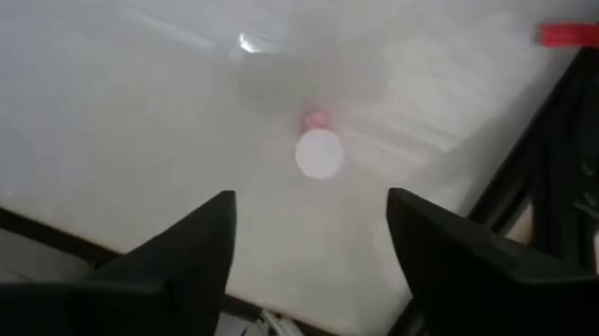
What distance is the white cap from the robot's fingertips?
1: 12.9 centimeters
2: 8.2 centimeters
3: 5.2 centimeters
2: 8.2 centimeters

